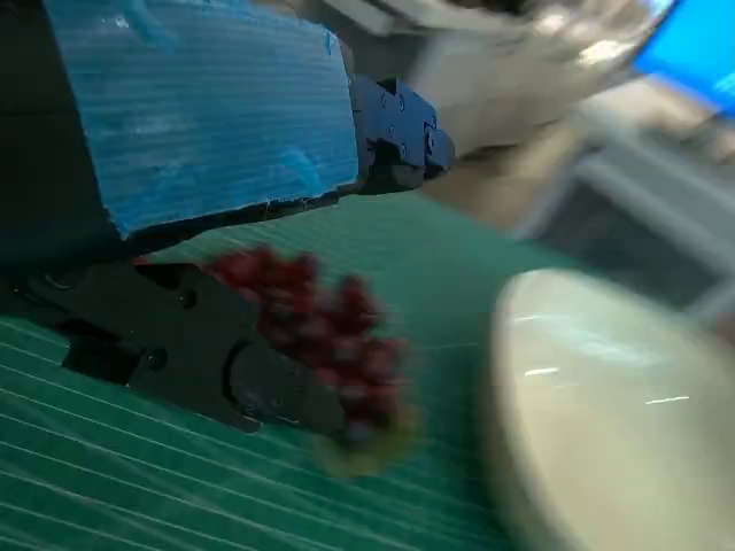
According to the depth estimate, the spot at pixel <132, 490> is 7.0in from the camera.
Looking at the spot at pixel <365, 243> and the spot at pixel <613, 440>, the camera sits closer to the spot at pixel <613, 440>.
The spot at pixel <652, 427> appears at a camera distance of 12.9in.
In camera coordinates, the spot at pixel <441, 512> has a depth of 8.8in.
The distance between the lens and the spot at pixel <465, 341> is 13.0in.
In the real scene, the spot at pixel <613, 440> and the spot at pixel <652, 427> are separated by 1.9in, point to point.
